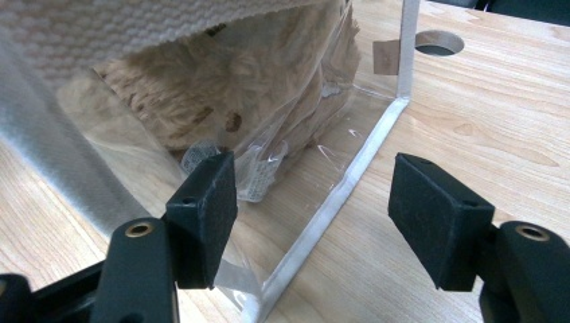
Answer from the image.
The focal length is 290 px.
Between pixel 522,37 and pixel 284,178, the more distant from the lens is pixel 522,37.
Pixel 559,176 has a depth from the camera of 186 mm.
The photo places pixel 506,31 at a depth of 292 mm.
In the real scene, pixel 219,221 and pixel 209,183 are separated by 12 mm, point to point.
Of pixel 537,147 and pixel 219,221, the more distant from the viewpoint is pixel 537,147.
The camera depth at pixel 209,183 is 77 mm.
